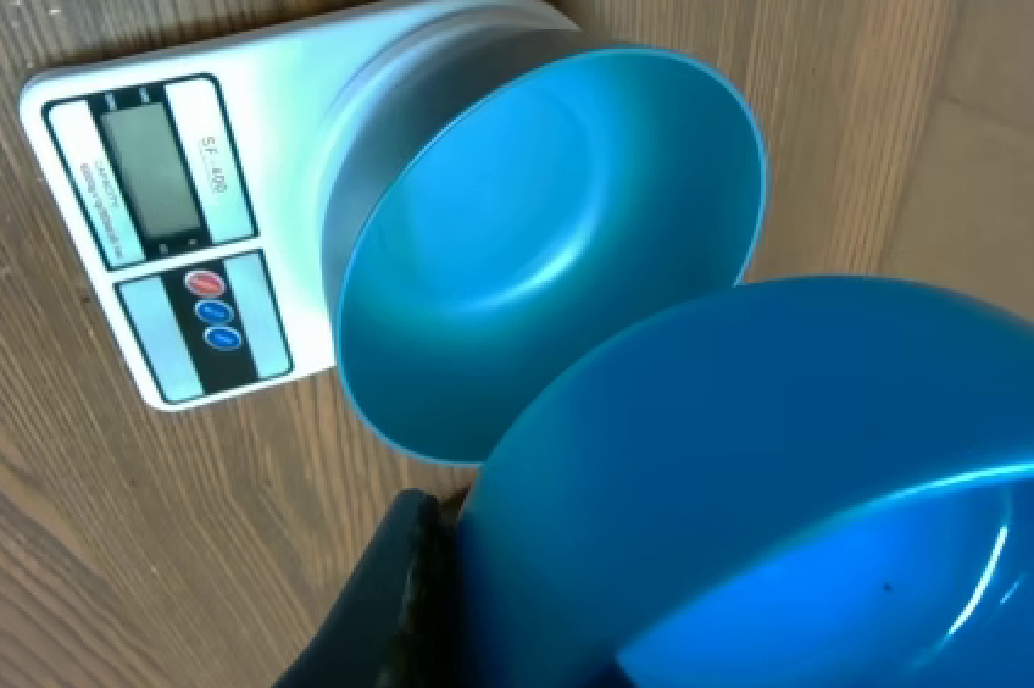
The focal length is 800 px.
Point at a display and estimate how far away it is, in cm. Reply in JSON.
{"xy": [140, 132], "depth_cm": 26.1}
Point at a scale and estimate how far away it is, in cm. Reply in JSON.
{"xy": [193, 140], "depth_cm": 26.9}
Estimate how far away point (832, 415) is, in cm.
6.2
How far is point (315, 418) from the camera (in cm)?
39.5
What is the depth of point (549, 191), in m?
0.33
